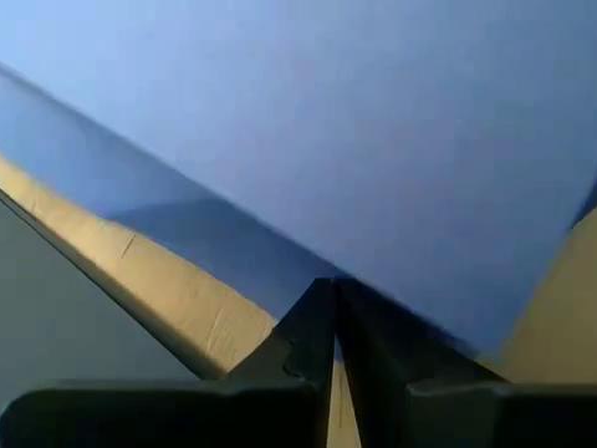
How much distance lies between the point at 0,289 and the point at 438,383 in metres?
0.162

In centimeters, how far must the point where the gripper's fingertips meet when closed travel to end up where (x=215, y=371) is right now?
4.2

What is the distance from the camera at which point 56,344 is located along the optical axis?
0.449 ft

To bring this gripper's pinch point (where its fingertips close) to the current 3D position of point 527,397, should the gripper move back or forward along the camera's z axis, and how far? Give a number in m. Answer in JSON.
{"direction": "back", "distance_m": 0.075}

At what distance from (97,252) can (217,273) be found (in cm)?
4.6

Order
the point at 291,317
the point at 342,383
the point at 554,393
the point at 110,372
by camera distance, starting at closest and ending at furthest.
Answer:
the point at 554,393 < the point at 291,317 < the point at 342,383 < the point at 110,372

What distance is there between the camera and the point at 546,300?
0.312 ft

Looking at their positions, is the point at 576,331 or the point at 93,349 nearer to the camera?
the point at 576,331

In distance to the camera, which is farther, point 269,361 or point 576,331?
point 576,331

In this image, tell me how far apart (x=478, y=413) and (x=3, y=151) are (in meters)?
0.188

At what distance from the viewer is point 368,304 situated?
0.087m

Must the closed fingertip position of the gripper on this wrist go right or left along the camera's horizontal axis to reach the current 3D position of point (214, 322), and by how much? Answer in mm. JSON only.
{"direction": "left", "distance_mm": 35}

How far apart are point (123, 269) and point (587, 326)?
13.3cm

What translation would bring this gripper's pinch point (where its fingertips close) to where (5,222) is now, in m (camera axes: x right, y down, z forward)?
(-0.125, -0.021, 0.047)

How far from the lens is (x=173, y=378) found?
124mm

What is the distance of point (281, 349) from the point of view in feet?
0.216

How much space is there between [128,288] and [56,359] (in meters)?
0.036

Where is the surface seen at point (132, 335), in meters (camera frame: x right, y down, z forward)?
(-0.053, 0.036, 0.128)

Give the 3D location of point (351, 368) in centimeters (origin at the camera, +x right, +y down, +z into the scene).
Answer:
(1.2, 3.2, 8.9)

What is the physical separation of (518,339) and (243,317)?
0.238ft

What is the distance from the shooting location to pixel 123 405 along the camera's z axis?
1.32 inches

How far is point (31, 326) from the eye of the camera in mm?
142

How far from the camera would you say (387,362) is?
2.60 inches

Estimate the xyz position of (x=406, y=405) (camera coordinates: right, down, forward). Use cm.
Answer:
(1.6, 2.7, 5.9)

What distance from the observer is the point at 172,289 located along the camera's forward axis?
0.418 feet

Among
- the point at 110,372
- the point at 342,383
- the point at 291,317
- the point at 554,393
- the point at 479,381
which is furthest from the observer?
the point at 110,372
